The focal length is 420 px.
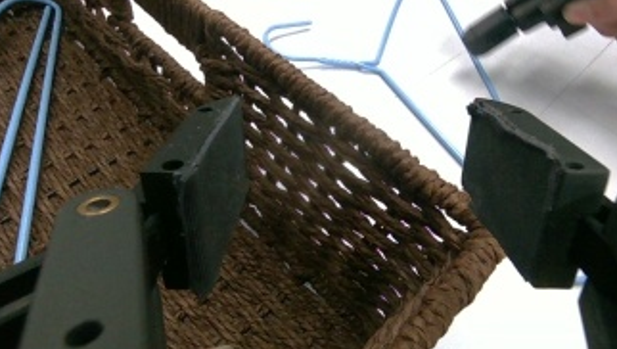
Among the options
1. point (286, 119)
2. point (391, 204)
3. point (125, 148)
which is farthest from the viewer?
point (125, 148)

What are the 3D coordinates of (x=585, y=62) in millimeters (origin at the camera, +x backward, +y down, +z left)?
(-405, -114, -282)

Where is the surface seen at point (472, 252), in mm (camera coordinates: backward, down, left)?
(-117, 22, -47)

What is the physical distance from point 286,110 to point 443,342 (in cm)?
14.8

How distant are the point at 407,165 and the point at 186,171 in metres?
0.080

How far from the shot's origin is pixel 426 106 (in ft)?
1.084

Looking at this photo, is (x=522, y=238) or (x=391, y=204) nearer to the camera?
(x=522, y=238)

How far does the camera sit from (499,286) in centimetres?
24.2

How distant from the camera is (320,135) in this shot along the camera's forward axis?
0.161 m

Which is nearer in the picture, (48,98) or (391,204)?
(391,204)

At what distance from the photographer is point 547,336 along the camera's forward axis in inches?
8.95

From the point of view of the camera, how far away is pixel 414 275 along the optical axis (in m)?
0.154

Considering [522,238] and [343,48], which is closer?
[522,238]

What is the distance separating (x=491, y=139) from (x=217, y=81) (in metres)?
0.137

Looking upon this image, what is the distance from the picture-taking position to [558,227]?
0.255ft

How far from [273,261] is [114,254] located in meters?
0.169

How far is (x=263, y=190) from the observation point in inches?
8.22

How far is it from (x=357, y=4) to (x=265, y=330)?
1.075ft

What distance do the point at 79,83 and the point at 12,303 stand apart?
0.261m

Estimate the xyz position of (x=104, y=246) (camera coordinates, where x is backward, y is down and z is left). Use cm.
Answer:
(-6.7, 1.1, 3.2)

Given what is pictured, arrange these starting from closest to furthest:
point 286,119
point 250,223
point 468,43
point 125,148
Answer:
1. point 286,119
2. point 250,223
3. point 125,148
4. point 468,43

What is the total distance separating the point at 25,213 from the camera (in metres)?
0.224

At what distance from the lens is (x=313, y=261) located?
0.213 metres
